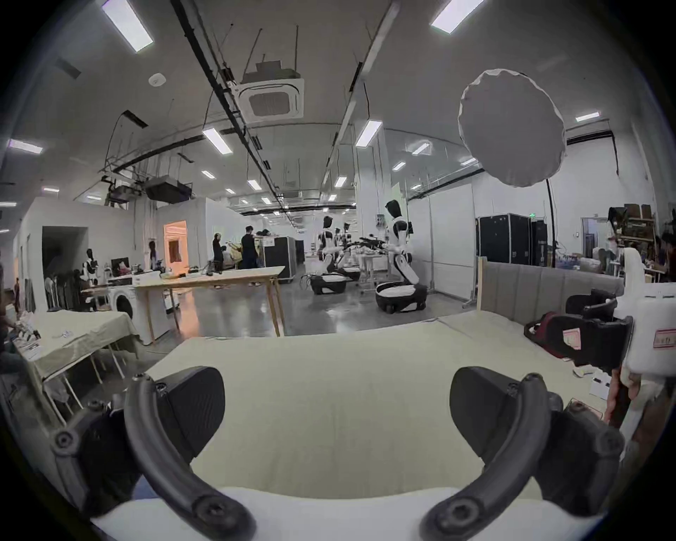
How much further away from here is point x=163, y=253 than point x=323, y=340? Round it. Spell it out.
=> four hundred twenty-six centimetres
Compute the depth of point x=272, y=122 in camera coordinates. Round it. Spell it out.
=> four hundred eighty-seven centimetres
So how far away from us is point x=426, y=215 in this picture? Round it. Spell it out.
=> three hundred thirty-nine centimetres
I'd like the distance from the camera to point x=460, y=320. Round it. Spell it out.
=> one hundred seven centimetres
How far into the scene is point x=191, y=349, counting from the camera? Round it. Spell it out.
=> eighty-five centimetres
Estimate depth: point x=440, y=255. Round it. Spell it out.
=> three hundred twelve centimetres
